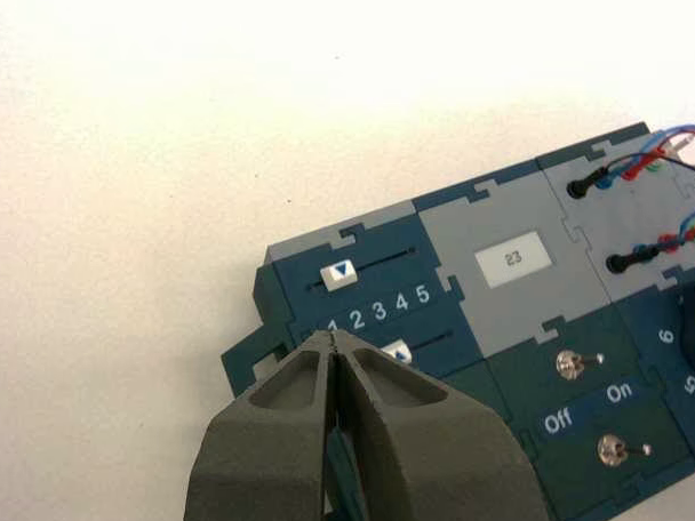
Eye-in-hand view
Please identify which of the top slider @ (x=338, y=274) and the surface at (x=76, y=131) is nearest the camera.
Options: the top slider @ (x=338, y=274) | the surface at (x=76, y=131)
the top slider @ (x=338, y=274)
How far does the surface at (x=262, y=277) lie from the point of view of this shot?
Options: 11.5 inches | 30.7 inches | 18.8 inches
11.5 inches
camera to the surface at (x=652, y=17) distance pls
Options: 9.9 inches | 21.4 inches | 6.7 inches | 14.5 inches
21.4 inches
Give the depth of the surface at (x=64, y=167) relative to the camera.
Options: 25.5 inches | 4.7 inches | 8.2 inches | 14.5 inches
14.5 inches
